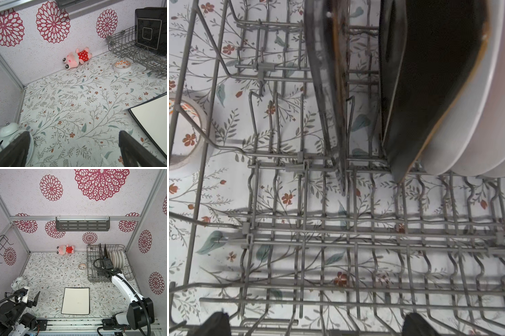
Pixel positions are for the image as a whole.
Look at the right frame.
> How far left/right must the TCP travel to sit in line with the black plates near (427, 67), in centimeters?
5.7 to the right
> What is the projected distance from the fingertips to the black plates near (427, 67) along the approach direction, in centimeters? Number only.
6.5
